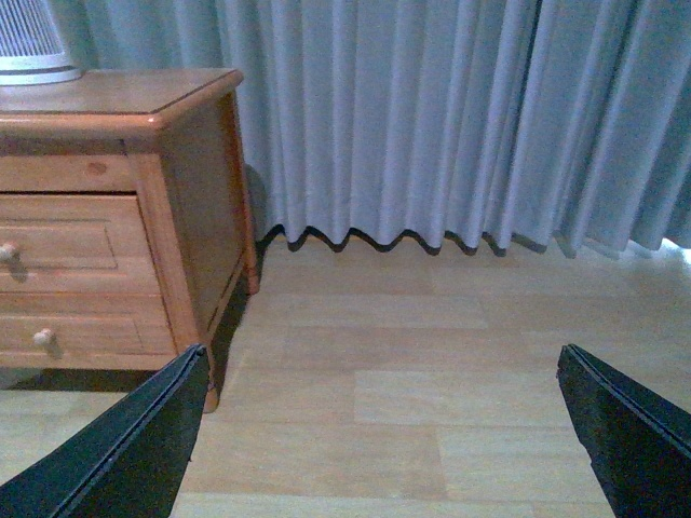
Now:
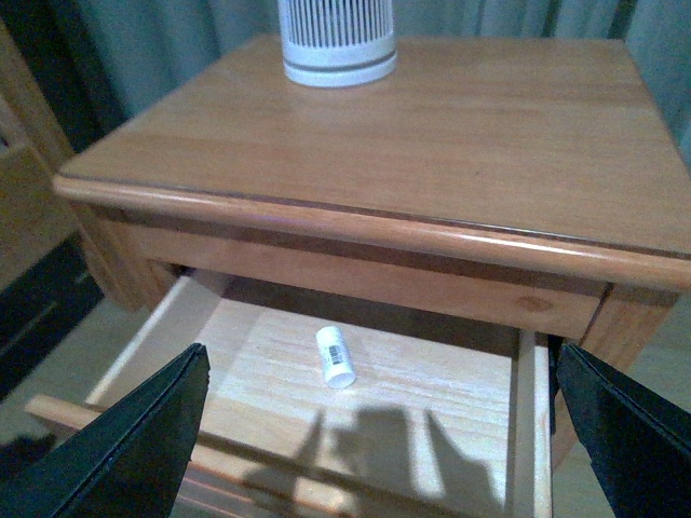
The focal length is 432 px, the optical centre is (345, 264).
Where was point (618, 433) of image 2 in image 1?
on the gripper
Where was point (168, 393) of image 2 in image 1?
on the gripper
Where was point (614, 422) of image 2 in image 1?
on the gripper
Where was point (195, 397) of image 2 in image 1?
on the gripper
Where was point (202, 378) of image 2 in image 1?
on the gripper
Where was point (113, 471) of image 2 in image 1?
on the gripper
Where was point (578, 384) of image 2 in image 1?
on the gripper
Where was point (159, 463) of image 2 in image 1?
on the gripper
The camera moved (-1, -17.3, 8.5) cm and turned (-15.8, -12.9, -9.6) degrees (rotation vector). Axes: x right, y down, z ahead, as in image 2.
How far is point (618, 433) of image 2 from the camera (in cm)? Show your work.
Match in image 1: it moves with the camera, so can't triangulate
Depth by eye ~ 8.2 cm
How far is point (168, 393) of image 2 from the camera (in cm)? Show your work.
Match in image 1: it moves with the camera, so can't triangulate
Depth by eye ~ 8.2 cm
